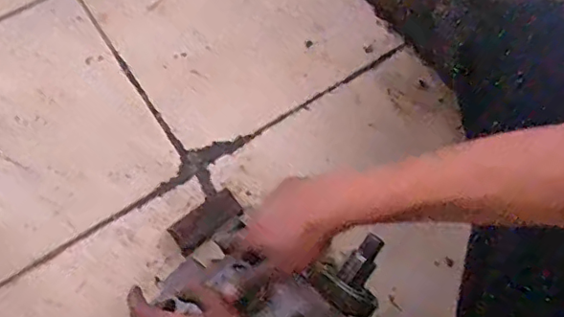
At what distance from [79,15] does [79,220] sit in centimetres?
34.9

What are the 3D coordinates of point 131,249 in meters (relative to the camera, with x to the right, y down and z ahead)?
(-0.204, 0.124, 0.740)

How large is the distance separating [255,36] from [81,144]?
319 mm

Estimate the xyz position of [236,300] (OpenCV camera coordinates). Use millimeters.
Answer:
(-41, 128, 496)

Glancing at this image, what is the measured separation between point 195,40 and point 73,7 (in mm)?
215

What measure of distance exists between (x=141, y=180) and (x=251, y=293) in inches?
13.62

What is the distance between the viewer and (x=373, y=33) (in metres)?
0.880

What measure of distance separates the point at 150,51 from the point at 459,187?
1.996 feet

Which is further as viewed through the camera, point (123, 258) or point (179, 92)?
point (179, 92)

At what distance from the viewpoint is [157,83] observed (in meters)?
0.854

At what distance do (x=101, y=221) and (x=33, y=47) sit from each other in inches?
12.62

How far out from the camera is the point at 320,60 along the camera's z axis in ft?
2.876

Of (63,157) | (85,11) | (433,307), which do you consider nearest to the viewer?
(433,307)

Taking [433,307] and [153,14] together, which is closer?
[433,307]

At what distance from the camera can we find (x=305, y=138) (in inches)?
31.80

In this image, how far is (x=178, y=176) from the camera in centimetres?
78.8

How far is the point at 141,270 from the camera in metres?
0.725

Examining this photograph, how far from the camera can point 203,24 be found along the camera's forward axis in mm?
894

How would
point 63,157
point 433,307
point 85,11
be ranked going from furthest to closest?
point 85,11 → point 63,157 → point 433,307

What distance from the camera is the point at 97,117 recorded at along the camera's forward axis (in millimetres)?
818

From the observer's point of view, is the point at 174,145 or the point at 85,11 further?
the point at 85,11

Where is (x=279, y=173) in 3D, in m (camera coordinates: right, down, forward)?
(-0.004, 0.022, 0.786)

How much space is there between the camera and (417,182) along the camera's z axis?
1.369ft
